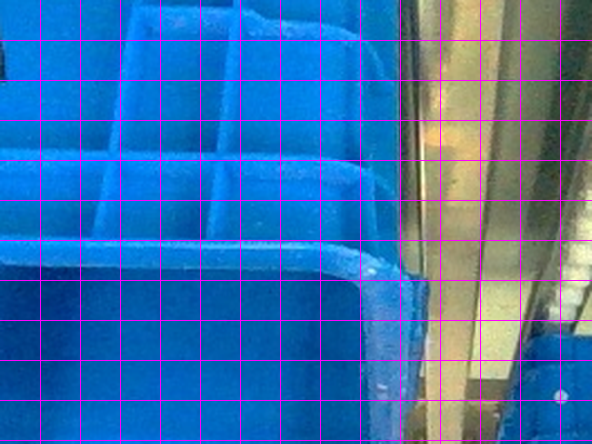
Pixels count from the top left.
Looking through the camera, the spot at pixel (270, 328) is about 22 in away.
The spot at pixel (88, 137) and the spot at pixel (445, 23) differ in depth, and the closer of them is the spot at pixel (88, 137).
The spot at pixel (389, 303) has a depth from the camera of 10 in.
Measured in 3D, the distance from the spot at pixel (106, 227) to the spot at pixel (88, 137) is 1 in.
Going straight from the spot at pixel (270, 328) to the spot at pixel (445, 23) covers 10 in.
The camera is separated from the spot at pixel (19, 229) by 10 in.
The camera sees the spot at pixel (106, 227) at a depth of 9 in.
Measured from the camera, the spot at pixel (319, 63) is 10 in away.
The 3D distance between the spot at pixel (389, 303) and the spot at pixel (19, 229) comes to 4 in.
